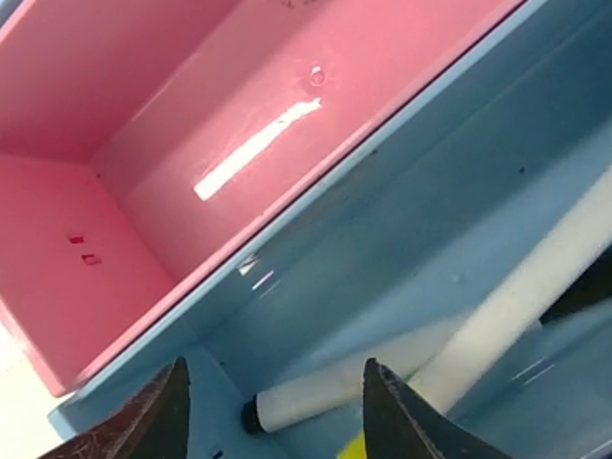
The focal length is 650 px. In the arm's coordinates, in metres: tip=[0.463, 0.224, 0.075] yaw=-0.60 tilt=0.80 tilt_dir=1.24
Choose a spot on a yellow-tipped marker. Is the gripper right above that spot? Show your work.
Yellow-tipped marker: at (551, 267)
Going straight down, the gripper lands at: (323, 341)
Error right in the image ~ 0.064 m
Error up in the image ~ 0.025 m
Image right, in the arm's axes = (cos(yaw), sin(yaw)) = (cos(-0.60), sin(-0.60)) = (0.825, -0.565)
Image up, in the arm's axes = (-sin(yaw), cos(yaw)) = (0.565, 0.825)
Move = error right * image right + error up * image up = 0.064 * (0.825, -0.565) + 0.025 * (0.565, 0.825) = (0.067, -0.016) m
New position = tip + move = (0.463, 0.224) + (0.067, -0.016) = (0.530, 0.208) m
Distance to move = sqrt(0.067**2 + (-0.016)**2) = 0.069 m
Lined up (within 0.02 m)? 0.069 >= 0.02, so no
